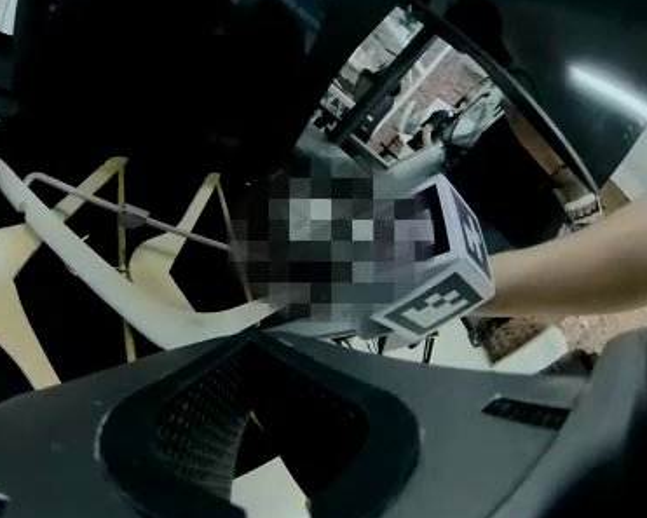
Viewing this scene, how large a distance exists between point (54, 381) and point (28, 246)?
0.118 metres

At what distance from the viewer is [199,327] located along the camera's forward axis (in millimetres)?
245

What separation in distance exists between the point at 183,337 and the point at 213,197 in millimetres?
250

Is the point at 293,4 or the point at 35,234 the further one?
the point at 293,4

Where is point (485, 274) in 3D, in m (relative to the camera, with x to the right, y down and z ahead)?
(0.105, 0.014, 0.169)

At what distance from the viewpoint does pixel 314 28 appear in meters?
0.328

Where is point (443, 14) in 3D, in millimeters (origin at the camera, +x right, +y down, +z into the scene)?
(292, -479, 403)

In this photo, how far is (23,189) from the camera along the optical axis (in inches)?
5.20

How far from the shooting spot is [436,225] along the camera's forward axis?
163mm

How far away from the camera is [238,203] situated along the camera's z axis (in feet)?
1.445

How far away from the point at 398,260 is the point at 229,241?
269mm

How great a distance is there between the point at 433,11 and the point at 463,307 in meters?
0.596

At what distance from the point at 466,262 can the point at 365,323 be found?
3.16 inches

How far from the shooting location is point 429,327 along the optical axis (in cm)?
19.4

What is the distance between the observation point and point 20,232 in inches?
5.24

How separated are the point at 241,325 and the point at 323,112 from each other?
133.7 centimetres

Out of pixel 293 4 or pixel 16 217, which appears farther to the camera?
pixel 293 4

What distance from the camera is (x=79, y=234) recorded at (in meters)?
0.195

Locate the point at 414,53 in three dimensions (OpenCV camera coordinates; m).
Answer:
(0.271, -0.511, 0.562)

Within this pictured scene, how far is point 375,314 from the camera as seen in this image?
0.176 m
